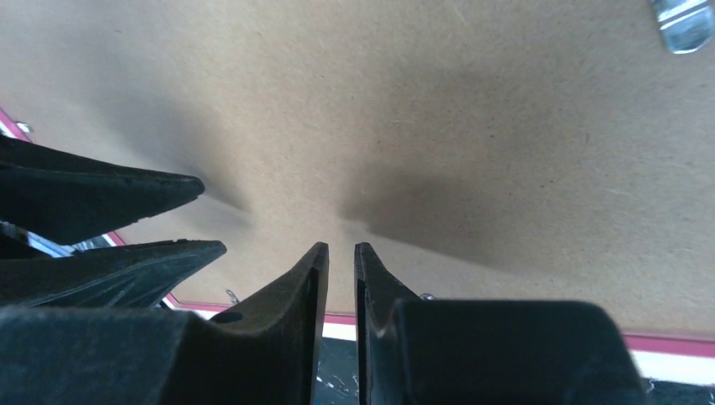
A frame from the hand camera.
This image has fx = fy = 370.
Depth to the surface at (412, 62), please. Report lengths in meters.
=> 0.107 meters or so.
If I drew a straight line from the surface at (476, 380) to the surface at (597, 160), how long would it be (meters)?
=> About 0.092 meters, straight-line.
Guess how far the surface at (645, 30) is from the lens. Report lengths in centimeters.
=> Roughly 7.9 centimeters.
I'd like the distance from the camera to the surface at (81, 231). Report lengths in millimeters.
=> It's roughly 179 millimeters from the lens.
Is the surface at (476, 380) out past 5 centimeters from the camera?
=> No.
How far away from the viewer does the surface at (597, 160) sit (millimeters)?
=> 99 millimeters.
